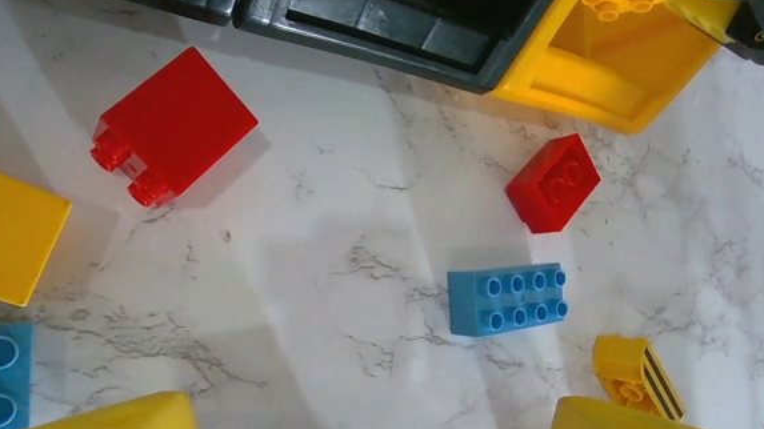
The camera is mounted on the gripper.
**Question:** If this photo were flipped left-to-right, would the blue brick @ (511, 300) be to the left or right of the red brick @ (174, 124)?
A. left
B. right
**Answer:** A

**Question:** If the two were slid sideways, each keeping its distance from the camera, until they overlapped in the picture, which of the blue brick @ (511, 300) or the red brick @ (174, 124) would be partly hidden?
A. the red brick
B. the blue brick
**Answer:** B

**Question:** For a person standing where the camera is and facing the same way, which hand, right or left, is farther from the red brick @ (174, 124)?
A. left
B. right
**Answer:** B

